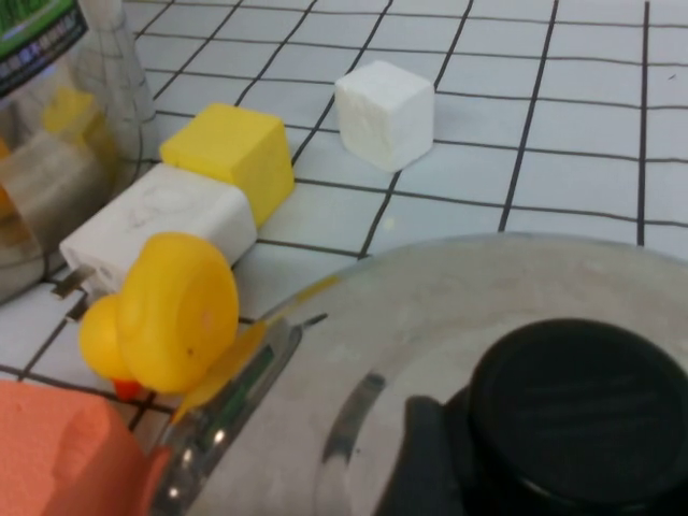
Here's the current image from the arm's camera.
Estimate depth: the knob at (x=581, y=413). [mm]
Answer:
99
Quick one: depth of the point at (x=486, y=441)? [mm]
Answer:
98
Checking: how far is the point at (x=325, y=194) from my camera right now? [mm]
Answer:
272
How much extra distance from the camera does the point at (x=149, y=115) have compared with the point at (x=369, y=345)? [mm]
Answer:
132
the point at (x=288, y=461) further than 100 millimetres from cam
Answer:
Yep
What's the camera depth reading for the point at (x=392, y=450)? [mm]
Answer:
135
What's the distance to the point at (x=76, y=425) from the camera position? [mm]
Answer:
159
